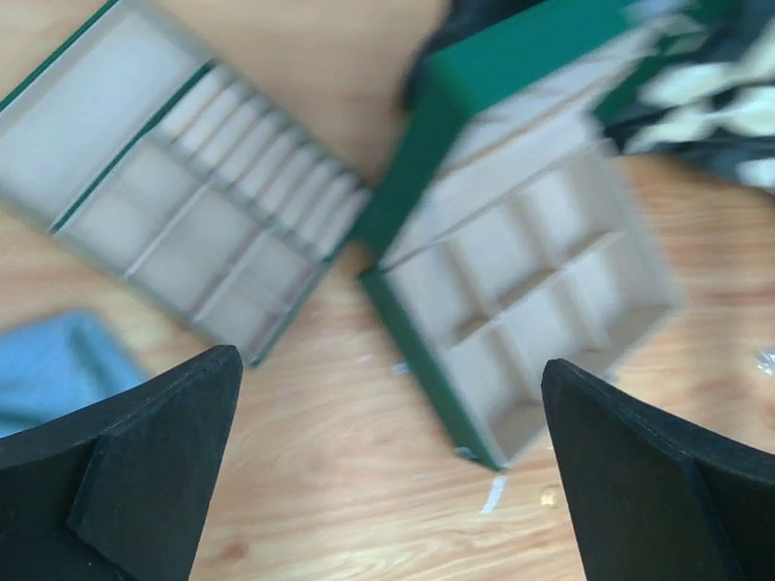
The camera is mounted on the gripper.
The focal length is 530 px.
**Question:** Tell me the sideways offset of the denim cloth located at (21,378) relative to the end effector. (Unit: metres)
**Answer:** 0.206 to the left

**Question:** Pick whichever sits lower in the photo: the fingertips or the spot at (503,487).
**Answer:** the spot at (503,487)

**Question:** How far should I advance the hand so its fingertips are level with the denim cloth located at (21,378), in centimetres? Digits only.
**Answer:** 6.3

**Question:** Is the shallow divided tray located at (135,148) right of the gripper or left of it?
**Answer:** left

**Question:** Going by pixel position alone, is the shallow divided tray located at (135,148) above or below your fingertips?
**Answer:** above

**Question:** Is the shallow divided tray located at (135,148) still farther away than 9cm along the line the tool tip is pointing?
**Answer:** yes

